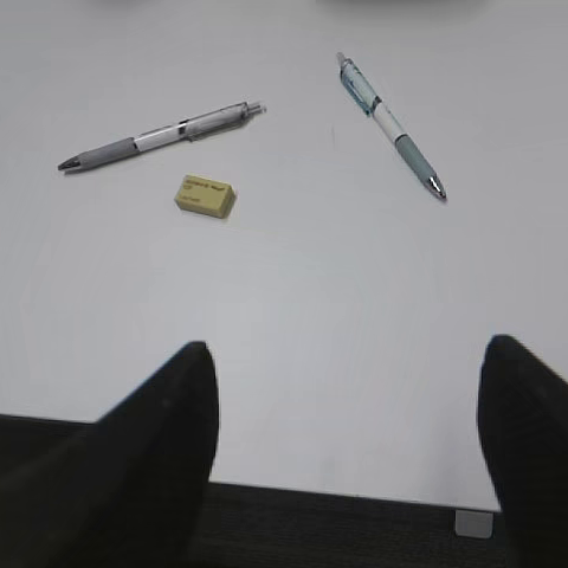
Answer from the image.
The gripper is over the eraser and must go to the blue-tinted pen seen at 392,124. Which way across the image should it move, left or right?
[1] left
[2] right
2
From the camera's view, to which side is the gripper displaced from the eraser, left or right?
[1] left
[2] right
2
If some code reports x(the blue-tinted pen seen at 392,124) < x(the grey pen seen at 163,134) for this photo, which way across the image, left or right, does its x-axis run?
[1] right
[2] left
2
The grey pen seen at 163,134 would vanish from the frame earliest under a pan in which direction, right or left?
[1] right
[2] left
1
